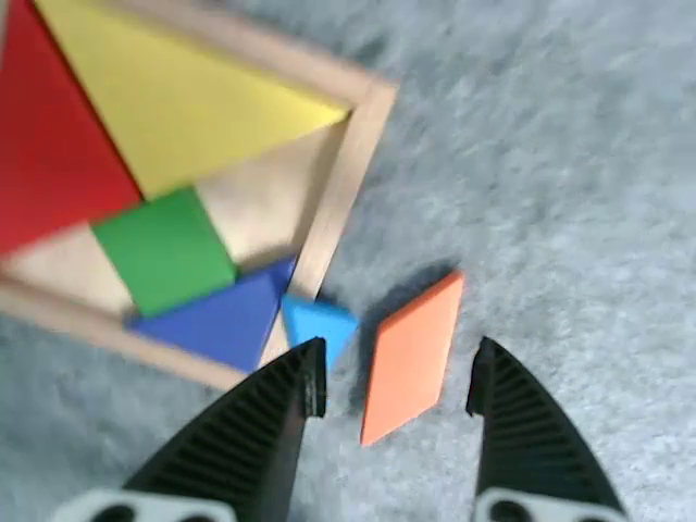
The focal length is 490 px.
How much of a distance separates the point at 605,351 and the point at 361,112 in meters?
0.120

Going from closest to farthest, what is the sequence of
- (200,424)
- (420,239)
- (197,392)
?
(200,424) → (420,239) → (197,392)

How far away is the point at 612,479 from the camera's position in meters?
0.194

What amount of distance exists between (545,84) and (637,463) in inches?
5.84

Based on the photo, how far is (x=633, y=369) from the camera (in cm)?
17.8

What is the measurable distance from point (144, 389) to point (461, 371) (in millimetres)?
120

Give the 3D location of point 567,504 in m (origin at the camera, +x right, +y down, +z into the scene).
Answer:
(0.031, 0.036, 0.073)

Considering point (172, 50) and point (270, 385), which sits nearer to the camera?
point (270, 385)

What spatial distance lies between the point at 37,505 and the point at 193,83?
0.619 feet

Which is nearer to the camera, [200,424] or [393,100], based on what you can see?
[200,424]

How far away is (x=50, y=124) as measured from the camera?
0.487 feet

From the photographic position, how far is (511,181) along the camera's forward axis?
15.8 cm

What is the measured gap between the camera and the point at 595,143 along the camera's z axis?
0.154 metres

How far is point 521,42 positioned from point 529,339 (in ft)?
0.323

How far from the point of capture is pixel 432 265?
169 millimetres

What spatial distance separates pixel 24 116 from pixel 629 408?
22.7 cm

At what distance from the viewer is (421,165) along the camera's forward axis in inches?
6.22

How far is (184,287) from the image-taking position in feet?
0.539

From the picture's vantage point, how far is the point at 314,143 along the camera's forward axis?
155 millimetres

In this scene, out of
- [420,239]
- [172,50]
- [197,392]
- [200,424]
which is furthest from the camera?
[197,392]

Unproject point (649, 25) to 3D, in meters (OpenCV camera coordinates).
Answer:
(0.085, -0.070, 0.144)

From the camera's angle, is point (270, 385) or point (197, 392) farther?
point (197, 392)

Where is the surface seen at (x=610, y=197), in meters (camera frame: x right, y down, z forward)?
(0.081, -0.021, 0.159)
